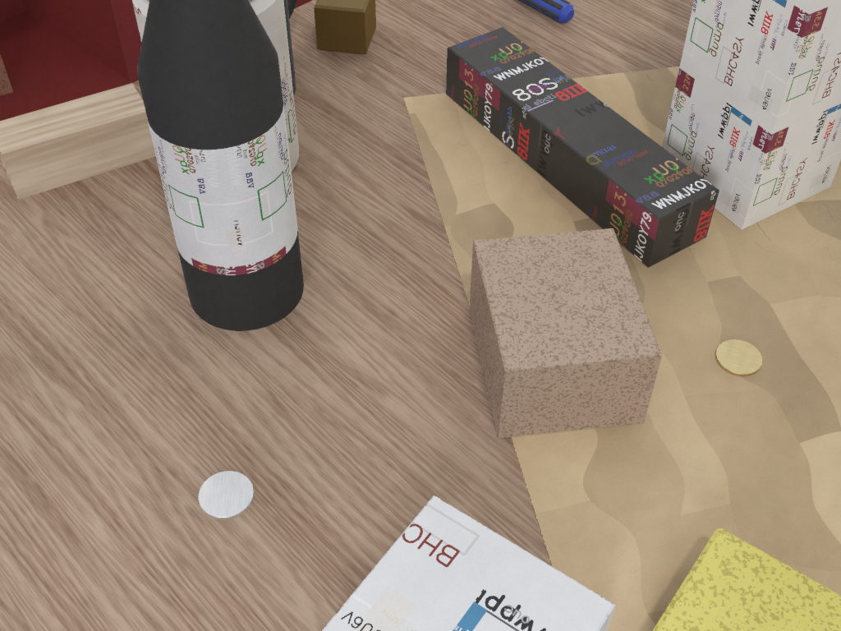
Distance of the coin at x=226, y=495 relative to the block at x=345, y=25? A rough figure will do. 352 mm
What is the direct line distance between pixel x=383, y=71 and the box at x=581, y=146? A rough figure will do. 173 mm
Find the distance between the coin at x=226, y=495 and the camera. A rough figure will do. 454 mm
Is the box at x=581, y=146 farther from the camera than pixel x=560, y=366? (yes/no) yes
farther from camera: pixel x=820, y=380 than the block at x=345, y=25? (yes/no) no
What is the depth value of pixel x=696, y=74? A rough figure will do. 555 mm
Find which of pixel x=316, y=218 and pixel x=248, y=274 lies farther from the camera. pixel x=316, y=218
